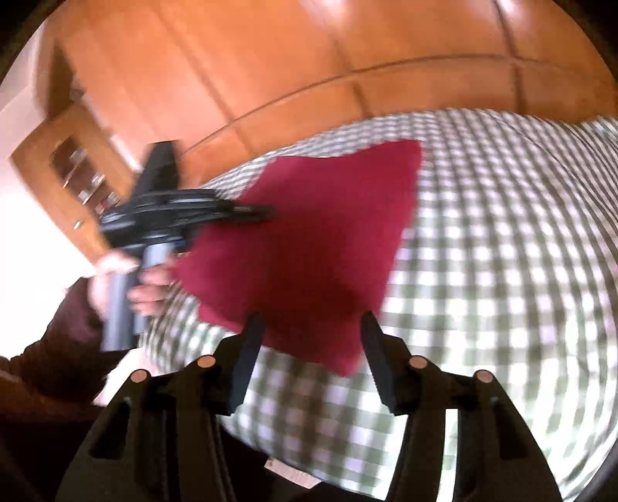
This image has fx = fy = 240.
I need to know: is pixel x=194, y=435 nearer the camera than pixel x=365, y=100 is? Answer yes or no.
yes
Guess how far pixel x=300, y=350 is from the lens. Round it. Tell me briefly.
Approximately 0.18 meters.
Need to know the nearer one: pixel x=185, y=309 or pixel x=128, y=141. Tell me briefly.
Pixel x=185, y=309, it seems.
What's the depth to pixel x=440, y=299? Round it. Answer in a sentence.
Its depth is about 0.17 meters.
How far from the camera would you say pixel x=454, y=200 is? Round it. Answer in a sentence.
It's roughly 0.22 meters from the lens.
